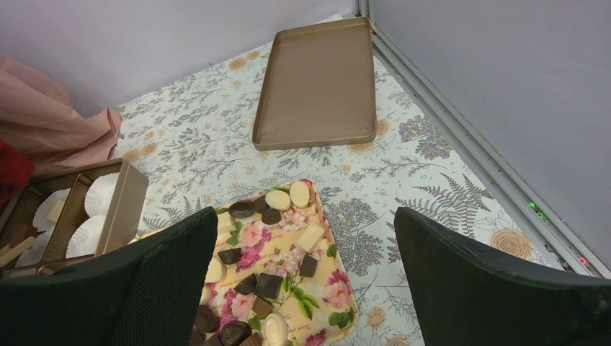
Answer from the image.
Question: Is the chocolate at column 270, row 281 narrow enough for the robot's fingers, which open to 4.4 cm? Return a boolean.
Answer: True

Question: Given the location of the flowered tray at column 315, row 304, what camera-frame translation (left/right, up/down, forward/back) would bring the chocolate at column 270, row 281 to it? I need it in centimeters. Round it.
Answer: 5 cm right / 2 cm down / 1 cm back

